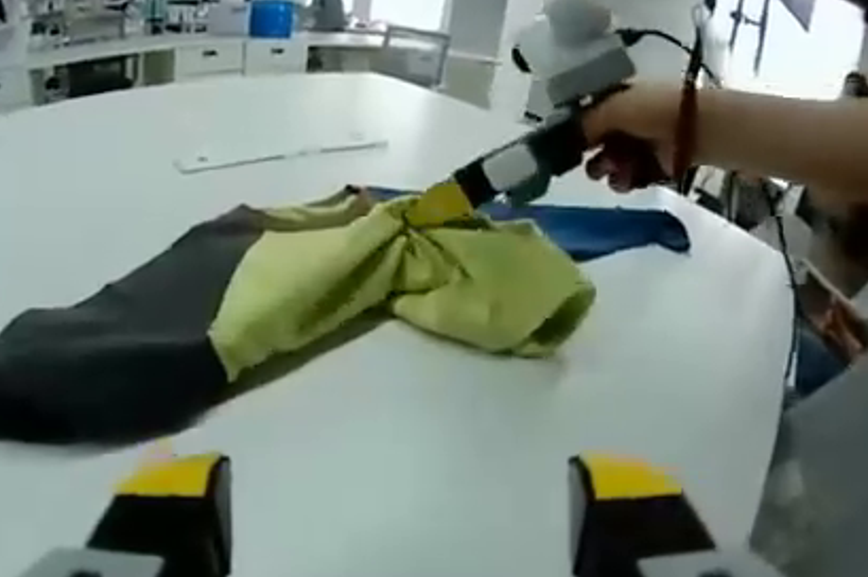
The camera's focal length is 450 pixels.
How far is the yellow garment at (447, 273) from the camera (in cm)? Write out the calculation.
Physical size ≈ 22.4 cm
Edge pixels: (227, 291), (574, 264)
Size in pixels = √((574 - 227)² + (291 - 264)²) = 348 px
Distance = focal length × physical size / size in pixels = 450 × 22.4 / 348 = 29.0 cm
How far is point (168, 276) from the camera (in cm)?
28.0
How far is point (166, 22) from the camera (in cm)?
412.3
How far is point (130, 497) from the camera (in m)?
0.078
